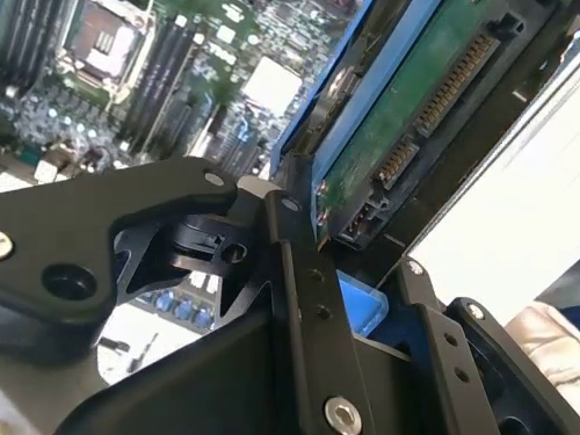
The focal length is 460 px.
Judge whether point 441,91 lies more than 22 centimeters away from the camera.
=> no
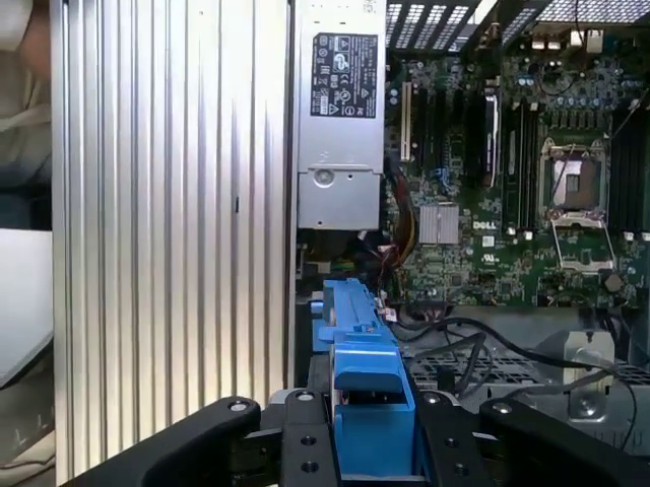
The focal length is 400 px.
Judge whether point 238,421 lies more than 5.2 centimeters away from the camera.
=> yes
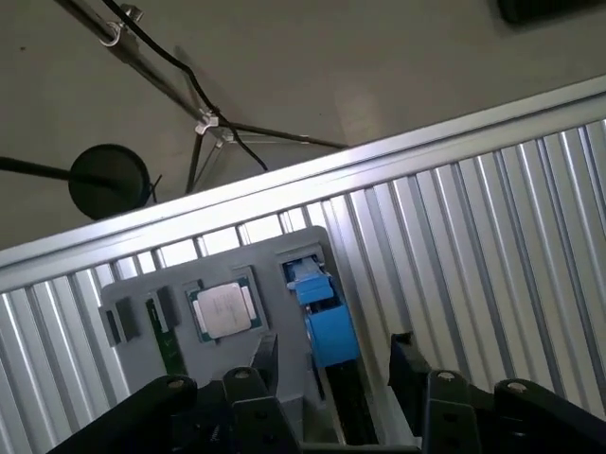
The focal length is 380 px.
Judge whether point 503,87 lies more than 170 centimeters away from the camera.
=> no
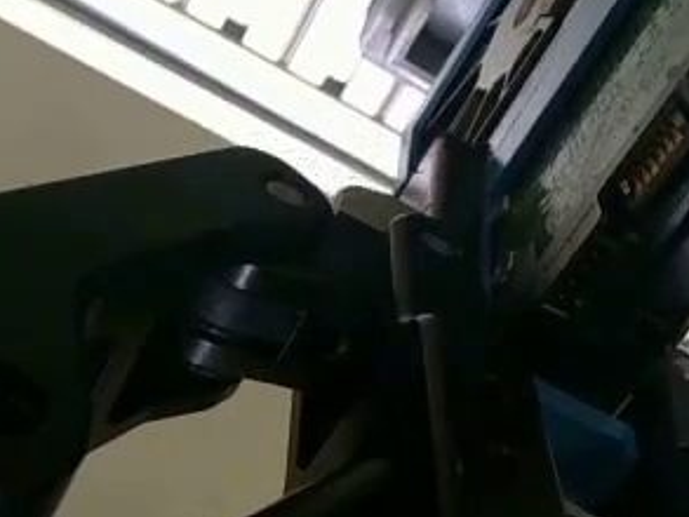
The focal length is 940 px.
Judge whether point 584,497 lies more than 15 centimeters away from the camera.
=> no
